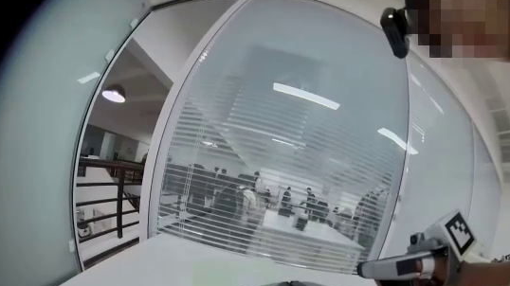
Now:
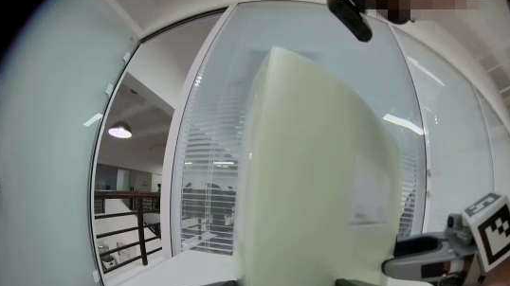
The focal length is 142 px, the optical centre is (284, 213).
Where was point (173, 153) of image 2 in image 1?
[164, 127]
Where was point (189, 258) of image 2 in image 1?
[165, 231]
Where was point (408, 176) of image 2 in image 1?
[383, 192]
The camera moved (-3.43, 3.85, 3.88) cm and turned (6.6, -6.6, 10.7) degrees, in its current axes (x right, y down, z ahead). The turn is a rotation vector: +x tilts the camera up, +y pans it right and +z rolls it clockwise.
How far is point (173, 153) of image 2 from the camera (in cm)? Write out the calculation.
Match in image 1: (164, 127)
Lens distortion: too large to triangulate
Depth by eye: about 45.1 cm
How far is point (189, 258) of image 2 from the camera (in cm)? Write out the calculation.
Match in image 1: (165, 231)
Lens distortion: too large to triangulate
Depth by eye: about 41.7 cm
